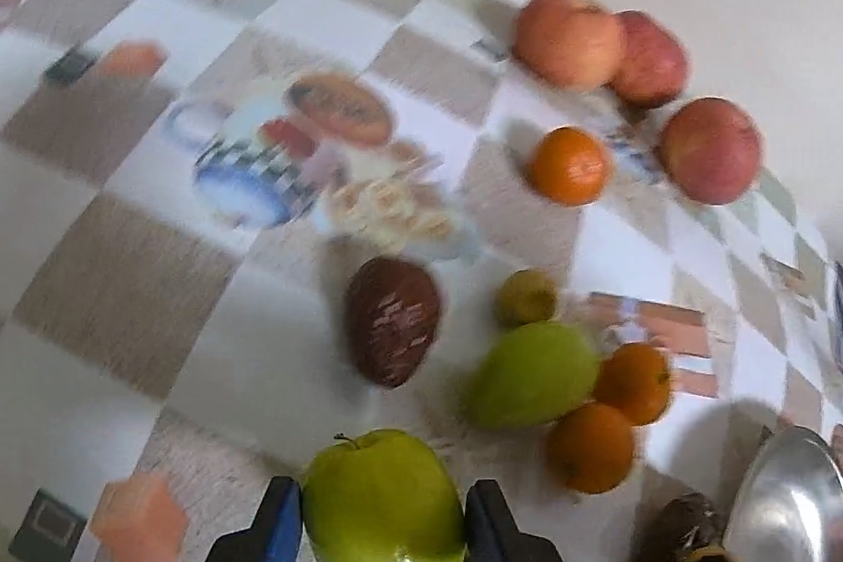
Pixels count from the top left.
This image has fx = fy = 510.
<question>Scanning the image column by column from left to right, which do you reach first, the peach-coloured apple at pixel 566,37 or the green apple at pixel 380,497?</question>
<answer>the green apple</answer>
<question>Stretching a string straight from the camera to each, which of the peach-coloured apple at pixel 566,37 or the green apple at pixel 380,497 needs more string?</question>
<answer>the peach-coloured apple</answer>
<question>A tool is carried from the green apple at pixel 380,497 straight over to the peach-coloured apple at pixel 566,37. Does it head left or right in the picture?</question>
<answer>right</answer>
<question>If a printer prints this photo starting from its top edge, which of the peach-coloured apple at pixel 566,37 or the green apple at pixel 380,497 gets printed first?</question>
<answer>the peach-coloured apple</answer>
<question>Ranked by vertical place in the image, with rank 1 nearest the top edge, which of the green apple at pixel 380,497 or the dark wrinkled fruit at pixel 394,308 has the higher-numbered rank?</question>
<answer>the green apple</answer>
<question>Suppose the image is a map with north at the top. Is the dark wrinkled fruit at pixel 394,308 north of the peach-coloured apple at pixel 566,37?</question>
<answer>no</answer>
